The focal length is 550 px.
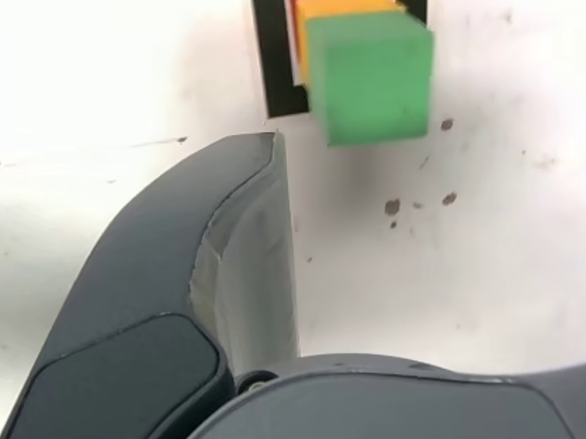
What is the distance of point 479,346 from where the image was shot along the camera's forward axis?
0.457 m

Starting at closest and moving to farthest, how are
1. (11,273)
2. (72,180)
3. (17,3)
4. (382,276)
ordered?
(17,3)
(72,180)
(11,273)
(382,276)

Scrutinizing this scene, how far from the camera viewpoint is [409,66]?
0.612 feet

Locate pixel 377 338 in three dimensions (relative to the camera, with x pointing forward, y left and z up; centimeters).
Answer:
(43.6, -6.6, -9.2)

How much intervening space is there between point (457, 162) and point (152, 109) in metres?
0.196

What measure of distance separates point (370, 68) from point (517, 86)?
0.191 m

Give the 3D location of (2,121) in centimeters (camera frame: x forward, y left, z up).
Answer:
(30.2, 16.5, 5.5)

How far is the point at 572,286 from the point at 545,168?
0.117 m

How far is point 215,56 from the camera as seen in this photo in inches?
11.83

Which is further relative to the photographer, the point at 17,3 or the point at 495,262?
the point at 495,262

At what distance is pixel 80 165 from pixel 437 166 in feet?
0.737

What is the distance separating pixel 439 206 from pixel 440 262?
4.9 centimetres

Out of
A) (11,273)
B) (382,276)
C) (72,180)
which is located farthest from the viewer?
(382,276)

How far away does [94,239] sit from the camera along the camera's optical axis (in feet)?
1.157

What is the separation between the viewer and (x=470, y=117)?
0.344 meters

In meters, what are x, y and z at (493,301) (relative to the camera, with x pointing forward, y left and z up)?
(0.432, -0.155, -0.063)

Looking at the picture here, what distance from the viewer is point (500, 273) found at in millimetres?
418

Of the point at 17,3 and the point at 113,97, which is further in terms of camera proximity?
the point at 113,97

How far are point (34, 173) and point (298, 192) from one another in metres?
0.162

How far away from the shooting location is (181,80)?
30.5 cm

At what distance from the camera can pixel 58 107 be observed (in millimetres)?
302

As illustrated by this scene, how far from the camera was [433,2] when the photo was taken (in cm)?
30.2

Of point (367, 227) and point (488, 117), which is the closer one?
point (488, 117)
